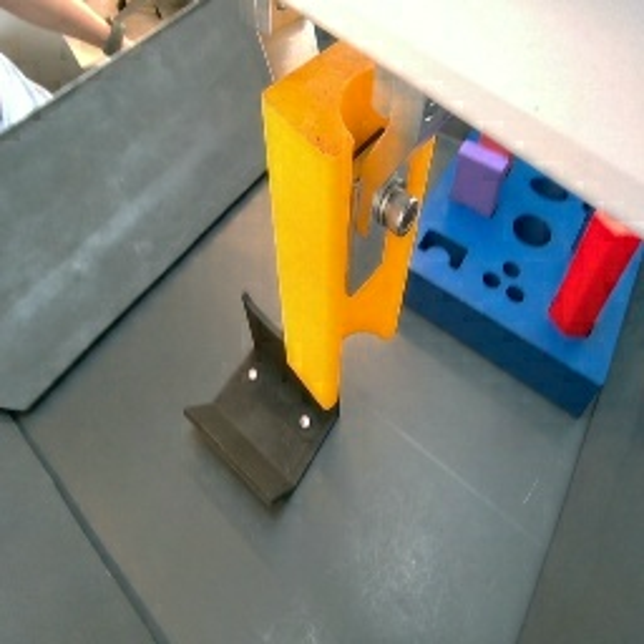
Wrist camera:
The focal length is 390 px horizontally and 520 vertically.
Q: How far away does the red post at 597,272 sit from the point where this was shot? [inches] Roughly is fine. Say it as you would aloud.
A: Thirteen inches.
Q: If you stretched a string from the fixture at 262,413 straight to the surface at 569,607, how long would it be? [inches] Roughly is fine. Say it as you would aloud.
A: Twelve inches.
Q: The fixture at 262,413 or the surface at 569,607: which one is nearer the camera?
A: The surface at 569,607.
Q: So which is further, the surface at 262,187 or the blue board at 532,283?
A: The surface at 262,187.
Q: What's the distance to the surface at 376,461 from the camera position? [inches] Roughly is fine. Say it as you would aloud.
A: Sixteen inches.
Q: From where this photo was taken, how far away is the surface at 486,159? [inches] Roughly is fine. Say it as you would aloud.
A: Seventeen inches.
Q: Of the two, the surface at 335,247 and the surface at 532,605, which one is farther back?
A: The surface at 532,605.
